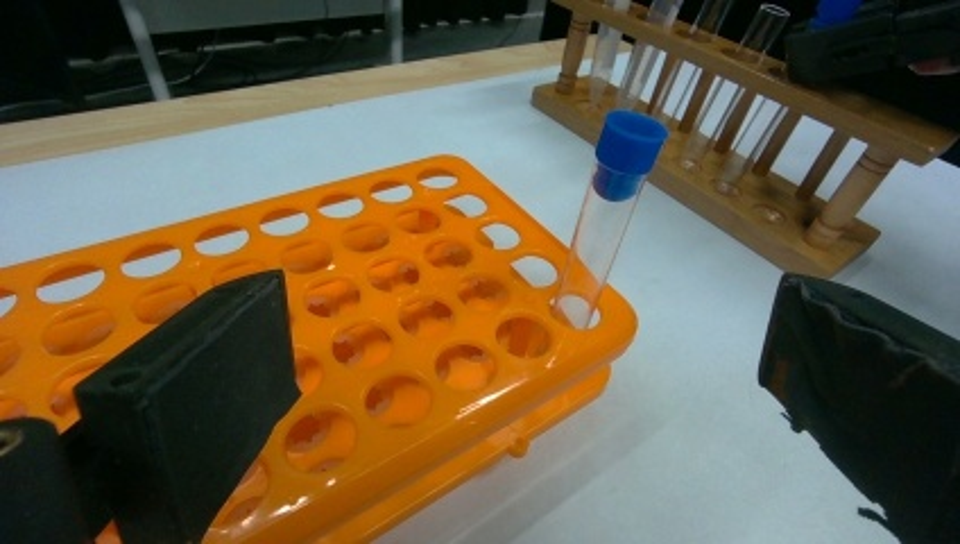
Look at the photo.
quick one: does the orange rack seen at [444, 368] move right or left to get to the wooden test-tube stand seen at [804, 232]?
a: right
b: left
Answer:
a: right
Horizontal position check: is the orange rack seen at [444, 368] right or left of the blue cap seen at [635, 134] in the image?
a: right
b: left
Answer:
b: left
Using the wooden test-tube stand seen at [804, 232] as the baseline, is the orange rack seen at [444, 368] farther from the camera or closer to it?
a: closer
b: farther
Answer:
a: closer
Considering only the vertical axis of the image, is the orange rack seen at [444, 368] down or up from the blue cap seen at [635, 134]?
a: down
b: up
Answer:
a: down
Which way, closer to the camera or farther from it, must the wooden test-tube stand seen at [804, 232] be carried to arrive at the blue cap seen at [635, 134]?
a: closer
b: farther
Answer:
a: closer
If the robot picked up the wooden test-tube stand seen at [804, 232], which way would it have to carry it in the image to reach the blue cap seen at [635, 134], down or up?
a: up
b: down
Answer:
a: up
